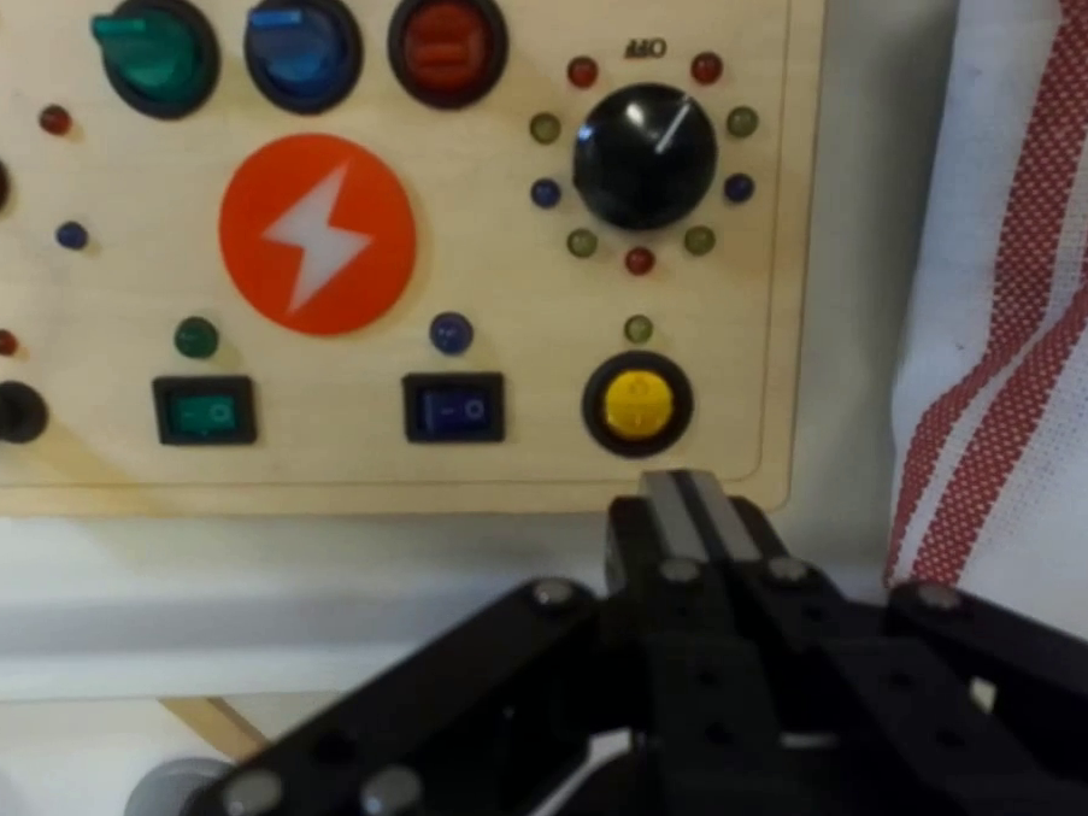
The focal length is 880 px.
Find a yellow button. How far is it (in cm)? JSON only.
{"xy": [639, 404], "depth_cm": 18.1}
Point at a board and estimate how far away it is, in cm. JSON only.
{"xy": [319, 374], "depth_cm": 18.6}
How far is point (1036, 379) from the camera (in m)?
0.161
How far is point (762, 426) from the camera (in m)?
0.182
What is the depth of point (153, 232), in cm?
17.9
